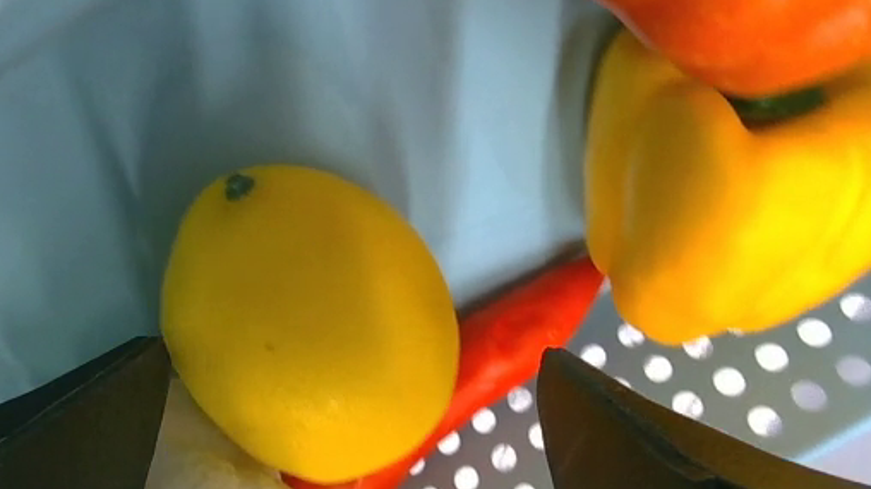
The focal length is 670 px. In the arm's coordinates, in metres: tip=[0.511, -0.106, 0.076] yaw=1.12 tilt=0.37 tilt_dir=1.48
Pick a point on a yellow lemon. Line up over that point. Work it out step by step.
Yellow lemon: pixel (311, 325)
Going straight down, the gripper lands at: (346, 362)
Error right in the image ≈ -0.008 m
Error up in the image ≈ 0.019 m
Image right, in the arm's axes = (cos(yaw), sin(yaw)) = (cos(1.12), sin(1.12)) = (0.436, 0.900)
Image up, in the arm's axes = (-sin(yaw), cos(yaw)) = (-0.900, 0.436)
Move = error right · image right + error up · image up = -0.008 · (0.436, 0.900) + 0.019 · (-0.900, 0.436) = (-0.021, 0.001) m
New position = tip + move = (0.511, -0.106) + (-0.021, 0.001) = (0.490, -0.105) m
Length of the move = √((-0.021)² + 0.001²) = 0.021 m
Lined up before moving (within 0.02 m)? 0.021 ≥ 0.02, so no
